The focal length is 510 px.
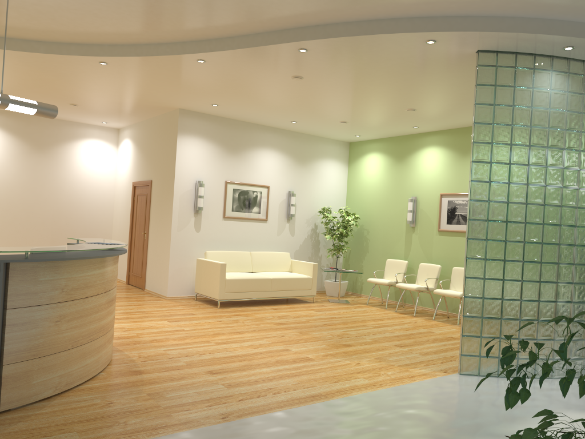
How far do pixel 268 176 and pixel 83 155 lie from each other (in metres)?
4.20

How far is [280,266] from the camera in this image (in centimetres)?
977

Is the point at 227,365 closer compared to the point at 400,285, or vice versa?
the point at 227,365

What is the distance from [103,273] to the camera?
14.6 ft

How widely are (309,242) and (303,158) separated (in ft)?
5.85

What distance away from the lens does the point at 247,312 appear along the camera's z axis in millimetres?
8014

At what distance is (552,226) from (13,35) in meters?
6.54

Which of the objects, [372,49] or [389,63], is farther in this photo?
[389,63]

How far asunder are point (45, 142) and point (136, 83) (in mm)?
4245

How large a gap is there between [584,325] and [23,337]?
3.83 metres

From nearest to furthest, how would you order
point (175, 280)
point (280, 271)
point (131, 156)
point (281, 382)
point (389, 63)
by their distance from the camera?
1. point (281, 382)
2. point (389, 63)
3. point (175, 280)
4. point (280, 271)
5. point (131, 156)

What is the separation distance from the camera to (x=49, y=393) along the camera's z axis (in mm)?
3846

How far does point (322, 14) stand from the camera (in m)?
4.93

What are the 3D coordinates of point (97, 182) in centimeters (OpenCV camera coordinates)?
(-430, -83, 1117)

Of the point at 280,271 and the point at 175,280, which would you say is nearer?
the point at 175,280

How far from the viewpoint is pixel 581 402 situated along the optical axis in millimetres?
4550

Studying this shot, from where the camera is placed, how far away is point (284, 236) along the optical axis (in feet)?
33.9

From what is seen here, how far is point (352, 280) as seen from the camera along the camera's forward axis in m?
11.0

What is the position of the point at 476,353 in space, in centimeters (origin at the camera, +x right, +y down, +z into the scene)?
(189, 138, 521)

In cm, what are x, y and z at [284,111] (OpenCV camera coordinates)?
(-14, -184, 864)

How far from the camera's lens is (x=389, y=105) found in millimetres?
7761

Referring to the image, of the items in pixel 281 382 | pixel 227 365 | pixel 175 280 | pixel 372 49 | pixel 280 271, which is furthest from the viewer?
pixel 280 271

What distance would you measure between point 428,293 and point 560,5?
17.9 ft
